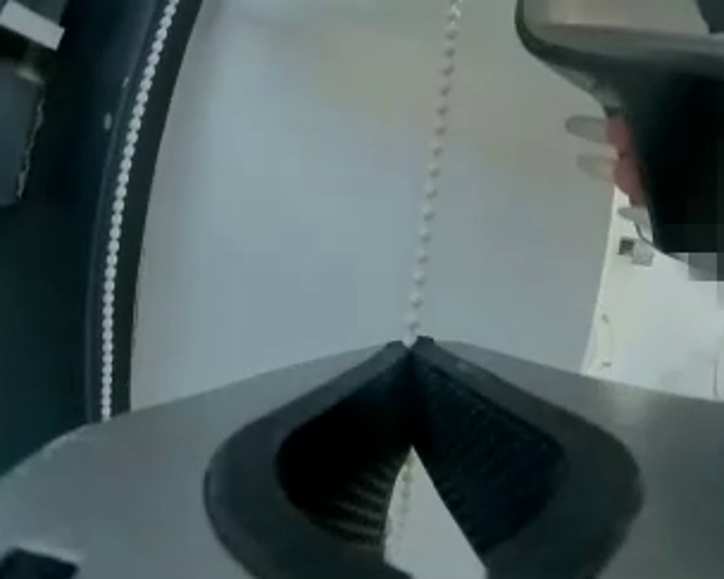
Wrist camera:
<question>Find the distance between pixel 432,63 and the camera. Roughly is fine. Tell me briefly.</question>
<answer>Roughly 5 inches from the viewpoint.</answer>
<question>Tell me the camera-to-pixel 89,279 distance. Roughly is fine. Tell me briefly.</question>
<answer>Approximately 6 inches.</answer>
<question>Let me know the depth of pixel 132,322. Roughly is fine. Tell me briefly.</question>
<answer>It's roughly 7 inches from the lens.</answer>
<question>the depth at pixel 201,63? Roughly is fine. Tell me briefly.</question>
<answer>It's roughly 6 inches from the lens.</answer>
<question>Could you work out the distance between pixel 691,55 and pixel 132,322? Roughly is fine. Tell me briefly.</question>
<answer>About 10 inches.</answer>
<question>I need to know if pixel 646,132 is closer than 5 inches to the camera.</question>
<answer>Yes.</answer>
